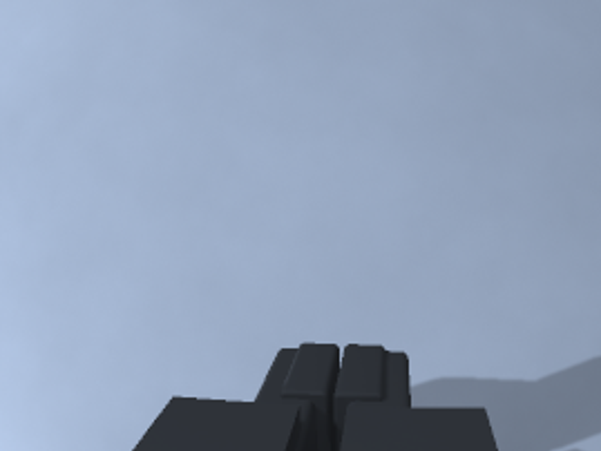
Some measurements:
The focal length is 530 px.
camera range to the surface at (575, 304): 221 millimeters
camera range to the surface at (233, 199): 246 millimeters
camera range to the surface at (126, 378): 239 millimeters
camera range to the surface at (325, 63): 251 millimeters
camera range to the surface at (432, 101): 243 millimeters
